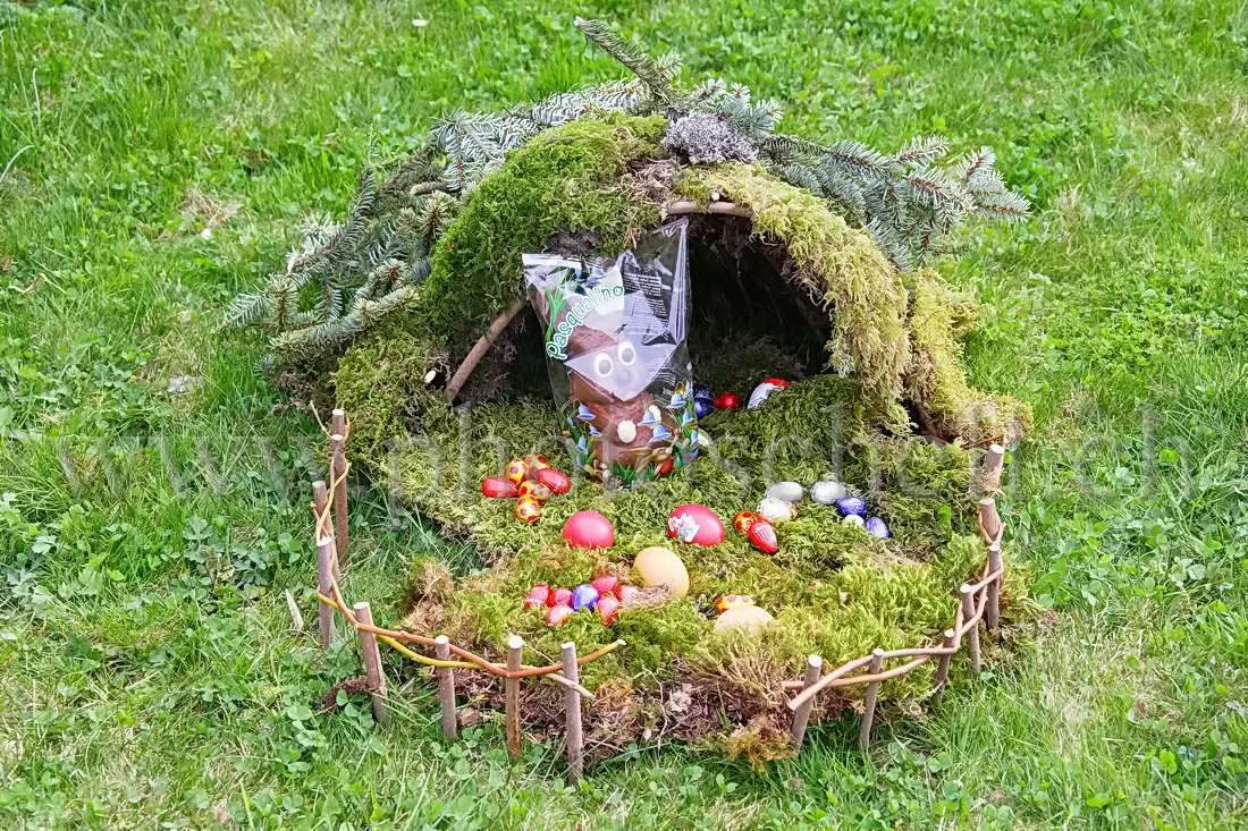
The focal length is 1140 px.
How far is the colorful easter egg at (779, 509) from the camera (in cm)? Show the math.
Edges: (757, 504), (794, 516)
True size ≈ 12.5 cm
Size in the image = √((794 - 757)² + (516 - 504)²) = 39 px
Depth = focal length · true size / size in the image = 1140 · 12.5 / 39 = 365.4 cm
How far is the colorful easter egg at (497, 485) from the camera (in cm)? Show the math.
Edges: (481, 487), (517, 487)
True size ≈ 12.1 cm
Size in the image = 517 - 481 = 36 px
Depth = focal length · true size / size in the image = 1140 · 12.1 / 36 = 383.2 cm
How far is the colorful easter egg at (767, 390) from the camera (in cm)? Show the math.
Edges: (747, 407), (787, 381)
True size ≈ 17.8 cm
Size in the image = √((787 - 747)² + (407 - 381)²) = 48 px
Depth = focal length · true size / size in the image = 1140 · 17.8 / 48 = 422.8 cm
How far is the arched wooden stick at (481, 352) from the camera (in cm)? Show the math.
Edges: (521, 296), (445, 397)
True size ≈ 42.9 cm
Size in the image = √((521 - 445)² + (397 - 296)²) = 126 px
Depth = focal length · true size / size in the image = 1140 · 42.9 / 126 = 388.1 cm
